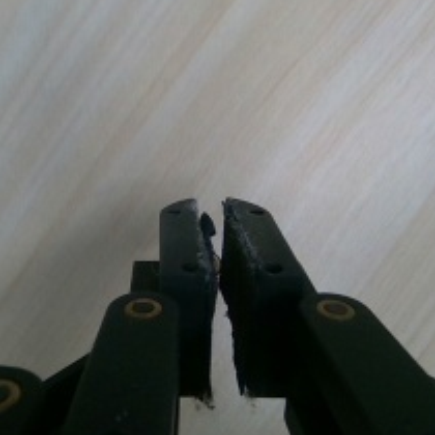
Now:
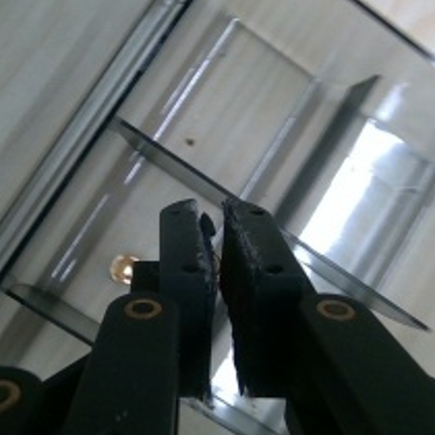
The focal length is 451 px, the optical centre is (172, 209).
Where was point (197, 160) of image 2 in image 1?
out of view
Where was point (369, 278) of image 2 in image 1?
out of view
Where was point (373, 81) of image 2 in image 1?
out of view
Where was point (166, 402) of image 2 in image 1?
on the gripper
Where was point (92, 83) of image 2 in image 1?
out of view
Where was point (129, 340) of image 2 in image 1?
on the gripper
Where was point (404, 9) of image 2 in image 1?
out of view
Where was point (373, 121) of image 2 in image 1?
out of view
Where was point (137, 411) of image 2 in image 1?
on the gripper
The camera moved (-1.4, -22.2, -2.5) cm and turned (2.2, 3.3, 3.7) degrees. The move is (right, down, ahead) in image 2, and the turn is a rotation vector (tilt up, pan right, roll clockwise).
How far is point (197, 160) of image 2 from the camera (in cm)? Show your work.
In image 1: out of view, so can't triangulate
Estimated depth ≈ 16.2 cm
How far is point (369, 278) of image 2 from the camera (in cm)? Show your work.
In image 1: out of view, so can't triangulate
Estimated depth ≈ 17.1 cm
